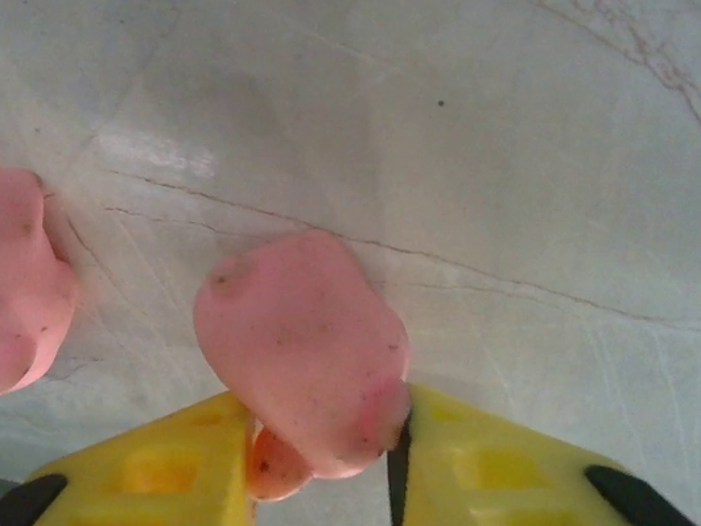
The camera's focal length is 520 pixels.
How far should the jaws open to grab the held pig? 1.2 in.
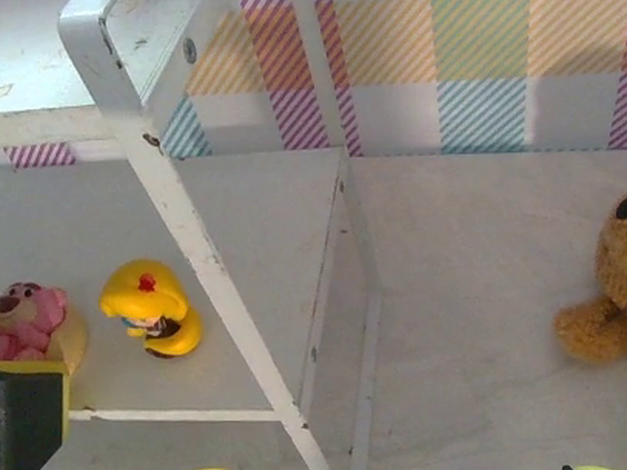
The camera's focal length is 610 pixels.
How far should the jaws open to grab the yellow toy near column 151, row 307? 1.5 in.
